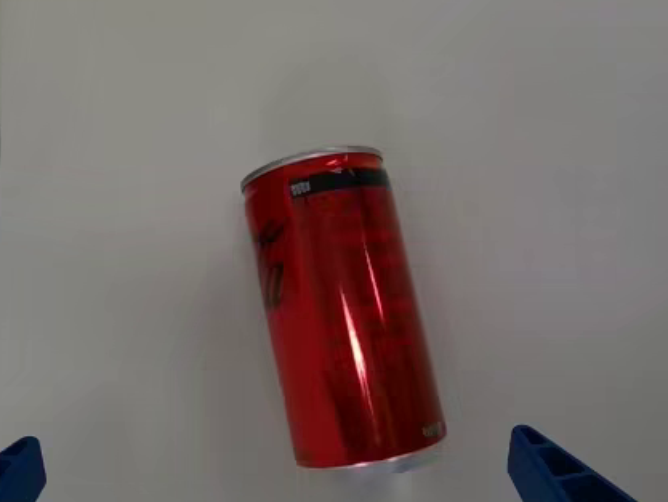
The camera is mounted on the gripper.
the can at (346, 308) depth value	19.8 cm
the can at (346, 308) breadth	5.0 cm
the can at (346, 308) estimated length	10.0 cm
